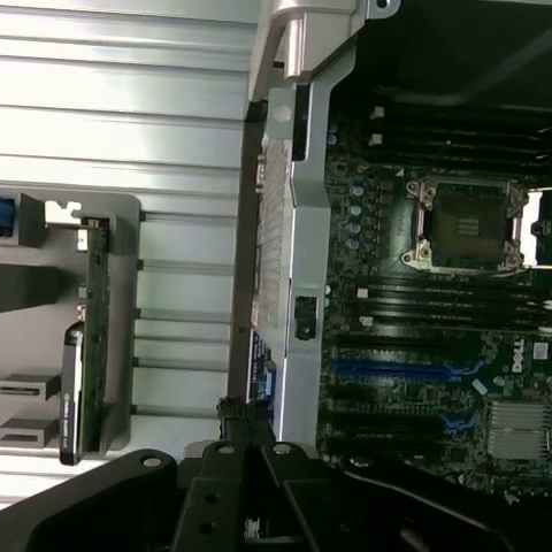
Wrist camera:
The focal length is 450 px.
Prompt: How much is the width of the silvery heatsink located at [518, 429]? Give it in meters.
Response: 0.043 m.

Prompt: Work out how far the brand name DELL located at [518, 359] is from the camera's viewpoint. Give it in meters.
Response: 0.357 m.

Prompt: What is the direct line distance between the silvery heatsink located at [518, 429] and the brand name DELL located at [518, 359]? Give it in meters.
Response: 0.055 m.

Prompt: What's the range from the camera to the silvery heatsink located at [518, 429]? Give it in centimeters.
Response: 35.1 cm.

